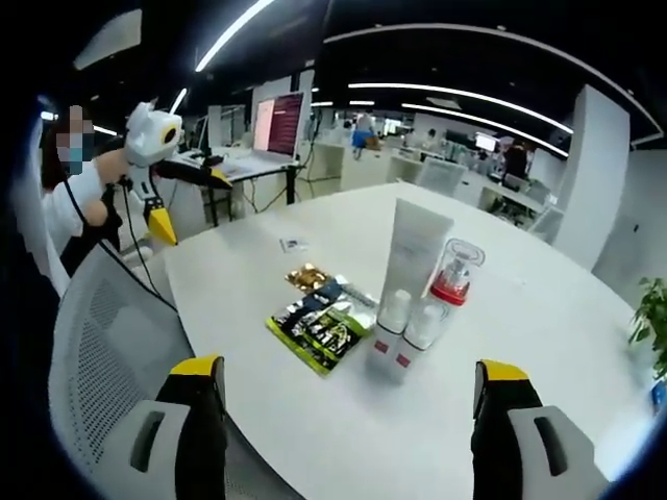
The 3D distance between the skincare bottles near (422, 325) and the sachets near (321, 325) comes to 16 cm.
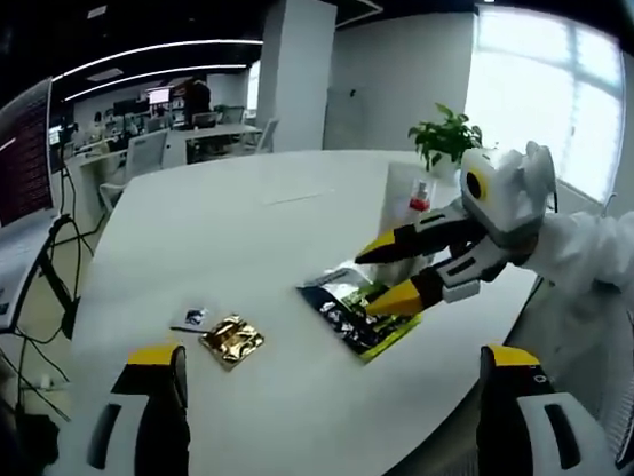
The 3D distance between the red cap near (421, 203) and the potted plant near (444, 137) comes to 80 cm.
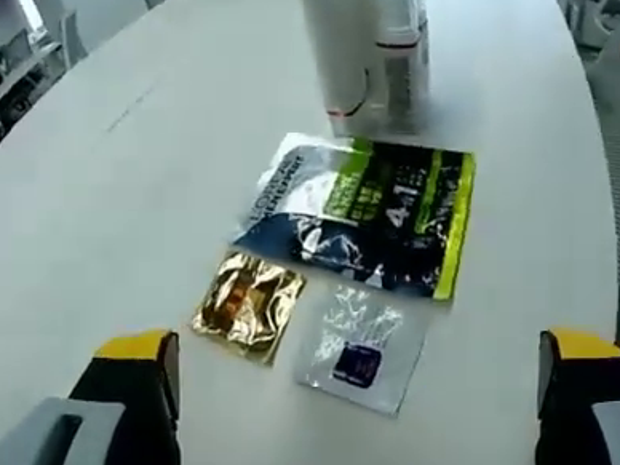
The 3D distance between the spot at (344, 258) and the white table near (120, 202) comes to 24 cm.
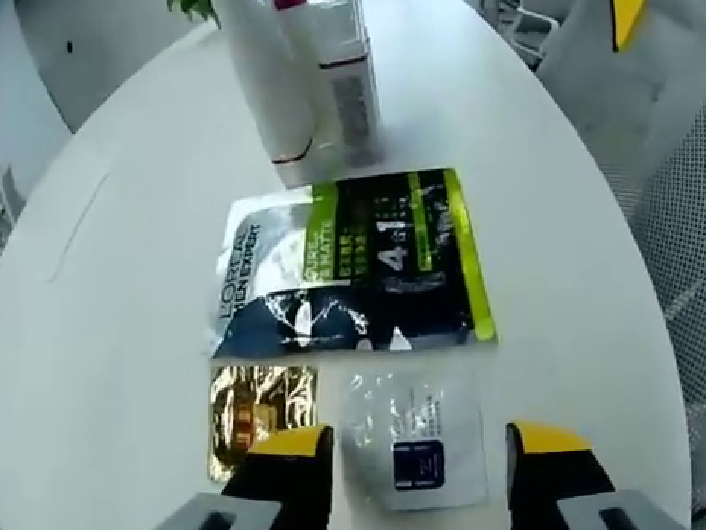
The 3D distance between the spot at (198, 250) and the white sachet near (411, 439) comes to 19 cm.
